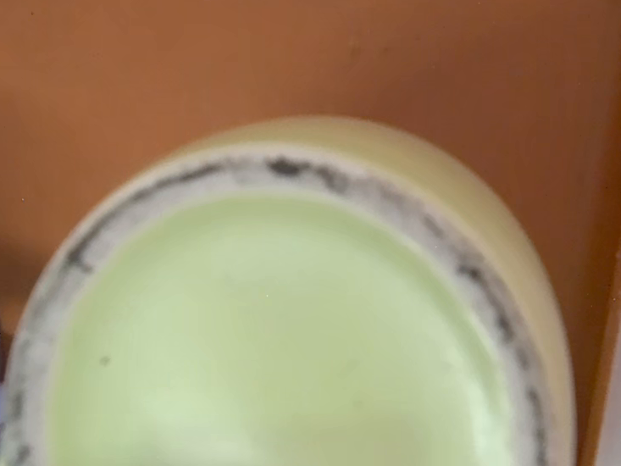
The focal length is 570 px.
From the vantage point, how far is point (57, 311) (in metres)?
0.061

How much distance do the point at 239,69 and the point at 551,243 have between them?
0.318 feet

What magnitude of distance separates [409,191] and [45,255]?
0.150 meters

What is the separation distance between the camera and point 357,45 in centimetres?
15.8

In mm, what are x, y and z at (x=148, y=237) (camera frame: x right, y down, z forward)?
(-17, 1, 59)

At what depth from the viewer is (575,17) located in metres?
0.149

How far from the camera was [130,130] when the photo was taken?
16.9 centimetres

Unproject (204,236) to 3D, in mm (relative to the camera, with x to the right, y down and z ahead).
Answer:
(-11, 0, 58)

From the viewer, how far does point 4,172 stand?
0.579ft

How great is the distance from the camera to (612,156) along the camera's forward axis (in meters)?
0.146

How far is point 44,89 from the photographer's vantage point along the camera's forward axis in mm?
174

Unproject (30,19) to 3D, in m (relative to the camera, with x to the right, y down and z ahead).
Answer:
(-0.085, -0.061, 0.175)

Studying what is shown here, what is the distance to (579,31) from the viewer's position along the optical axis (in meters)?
0.148

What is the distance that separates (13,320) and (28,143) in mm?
51

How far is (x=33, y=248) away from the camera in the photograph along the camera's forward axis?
0.174m
